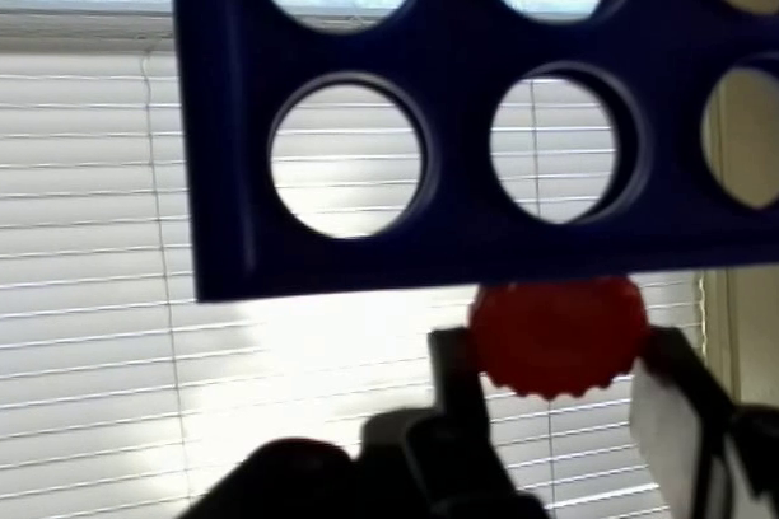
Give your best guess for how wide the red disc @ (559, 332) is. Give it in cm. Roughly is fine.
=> 2 cm.
